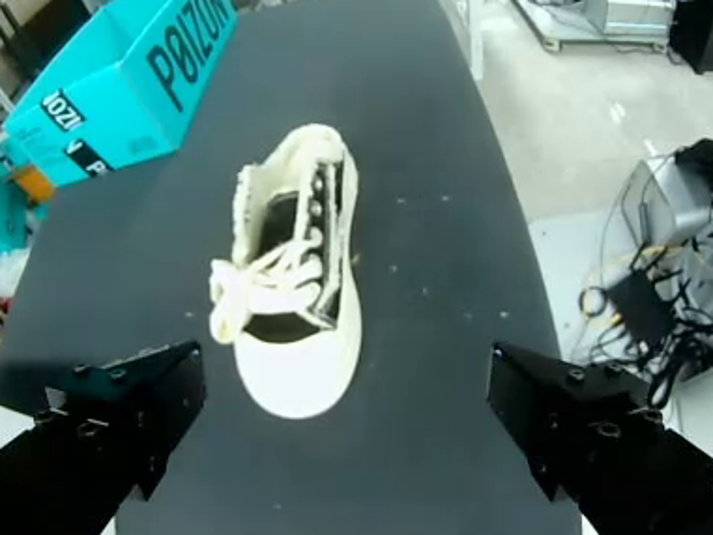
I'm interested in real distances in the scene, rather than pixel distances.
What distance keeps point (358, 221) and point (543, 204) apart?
0.967 metres

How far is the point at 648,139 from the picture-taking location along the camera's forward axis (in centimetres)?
115.2

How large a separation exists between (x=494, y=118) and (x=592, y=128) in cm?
39.0

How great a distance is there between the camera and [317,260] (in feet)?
0.859

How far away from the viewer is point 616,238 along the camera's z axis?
94.4 centimetres

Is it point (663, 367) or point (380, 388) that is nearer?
point (380, 388)

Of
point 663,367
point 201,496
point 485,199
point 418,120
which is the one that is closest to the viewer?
point 201,496

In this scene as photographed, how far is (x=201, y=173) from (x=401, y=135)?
9.69 inches

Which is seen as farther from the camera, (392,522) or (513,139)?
(513,139)

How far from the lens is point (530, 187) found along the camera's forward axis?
3.829ft

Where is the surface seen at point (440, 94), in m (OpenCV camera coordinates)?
(0.102, -0.203, 0.431)

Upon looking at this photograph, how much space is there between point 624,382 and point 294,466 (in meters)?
0.263

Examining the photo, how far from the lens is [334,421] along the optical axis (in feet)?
0.943

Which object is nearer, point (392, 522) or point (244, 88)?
point (392, 522)

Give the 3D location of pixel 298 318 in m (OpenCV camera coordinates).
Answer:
(-0.039, 0.035, 0.267)

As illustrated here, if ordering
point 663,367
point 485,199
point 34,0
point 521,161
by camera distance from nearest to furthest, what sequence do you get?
1. point 485,199
2. point 663,367
3. point 521,161
4. point 34,0

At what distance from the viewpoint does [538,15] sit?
1523mm

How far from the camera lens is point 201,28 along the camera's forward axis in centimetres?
52.4

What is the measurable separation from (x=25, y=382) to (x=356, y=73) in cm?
60.4

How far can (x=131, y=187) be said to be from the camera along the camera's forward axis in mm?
472

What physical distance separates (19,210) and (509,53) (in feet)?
7.878

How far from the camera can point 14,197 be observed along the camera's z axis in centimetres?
129.2

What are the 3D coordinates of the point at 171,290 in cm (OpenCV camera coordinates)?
(-18.9, 2.8, 37.5)
